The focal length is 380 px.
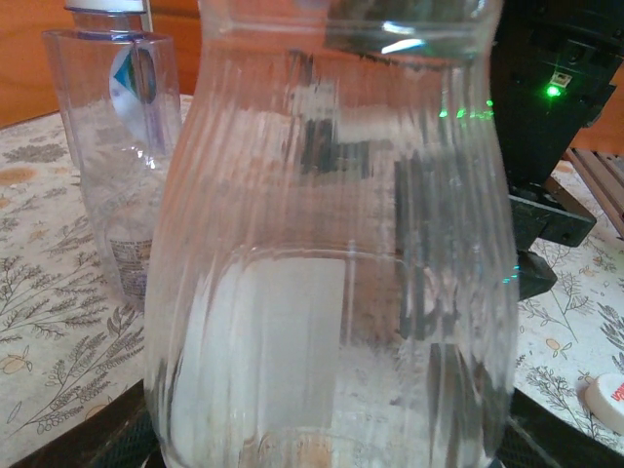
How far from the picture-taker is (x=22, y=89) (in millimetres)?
534

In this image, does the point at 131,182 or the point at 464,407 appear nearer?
the point at 464,407

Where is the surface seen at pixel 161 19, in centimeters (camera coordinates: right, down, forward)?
(-26.3, -37.3, 65.5)

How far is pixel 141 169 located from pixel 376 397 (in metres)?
0.169

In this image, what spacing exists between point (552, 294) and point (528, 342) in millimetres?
63

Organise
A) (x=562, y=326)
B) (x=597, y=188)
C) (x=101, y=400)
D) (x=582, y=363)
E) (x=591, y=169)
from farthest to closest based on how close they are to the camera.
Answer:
(x=591, y=169) → (x=597, y=188) → (x=562, y=326) → (x=582, y=363) → (x=101, y=400)

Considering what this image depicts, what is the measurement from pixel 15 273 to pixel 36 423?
12.8 centimetres

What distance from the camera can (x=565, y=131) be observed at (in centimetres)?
15.4

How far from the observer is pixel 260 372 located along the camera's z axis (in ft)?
0.216

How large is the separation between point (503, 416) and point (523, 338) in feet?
0.680

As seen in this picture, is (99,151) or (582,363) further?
(582,363)

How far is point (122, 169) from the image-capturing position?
0.614ft

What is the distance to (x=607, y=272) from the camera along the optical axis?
1.026ft

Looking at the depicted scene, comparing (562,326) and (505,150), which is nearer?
(505,150)

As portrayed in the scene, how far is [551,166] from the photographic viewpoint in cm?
16.2

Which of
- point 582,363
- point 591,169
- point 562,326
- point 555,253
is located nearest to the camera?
point 582,363

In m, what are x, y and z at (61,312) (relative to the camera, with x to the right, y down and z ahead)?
(-0.155, 0.049, 0.233)

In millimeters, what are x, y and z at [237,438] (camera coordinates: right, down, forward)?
(-13, 35, 65)

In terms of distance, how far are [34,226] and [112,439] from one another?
317 mm

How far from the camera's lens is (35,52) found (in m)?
0.538

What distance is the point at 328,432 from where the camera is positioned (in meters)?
0.065

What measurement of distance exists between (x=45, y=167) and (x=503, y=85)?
0.431 meters

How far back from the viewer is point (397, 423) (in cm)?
6.5
